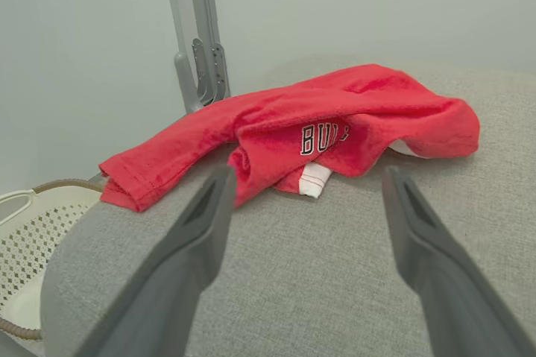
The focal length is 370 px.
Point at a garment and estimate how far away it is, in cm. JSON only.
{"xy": [306, 118], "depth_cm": 27.6}
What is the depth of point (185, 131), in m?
0.31
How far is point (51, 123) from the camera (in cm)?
66.3
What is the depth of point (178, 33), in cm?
89.5
